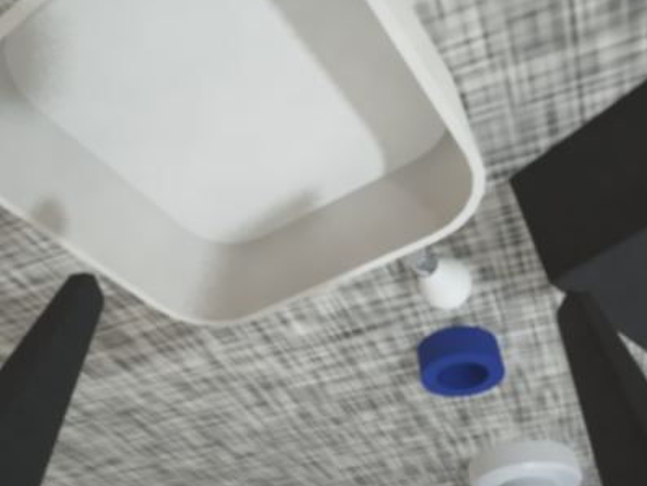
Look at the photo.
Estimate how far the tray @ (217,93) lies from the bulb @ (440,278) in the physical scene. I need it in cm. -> 13.6 centimetres
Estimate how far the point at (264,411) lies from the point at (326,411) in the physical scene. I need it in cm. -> 4.5 centimetres
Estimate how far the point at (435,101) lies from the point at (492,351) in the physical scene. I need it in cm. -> 20.6 centimetres
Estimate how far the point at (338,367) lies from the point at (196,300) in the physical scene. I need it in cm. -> 14.7 centimetres
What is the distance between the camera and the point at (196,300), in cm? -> 24.3 centimetres
